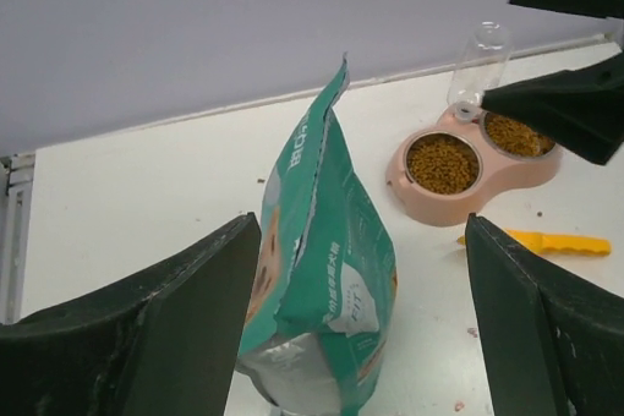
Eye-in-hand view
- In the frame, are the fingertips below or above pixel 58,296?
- Above.
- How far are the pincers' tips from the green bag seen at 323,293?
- Approx. 0.186 m.
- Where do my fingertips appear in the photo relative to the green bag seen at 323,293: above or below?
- Above.
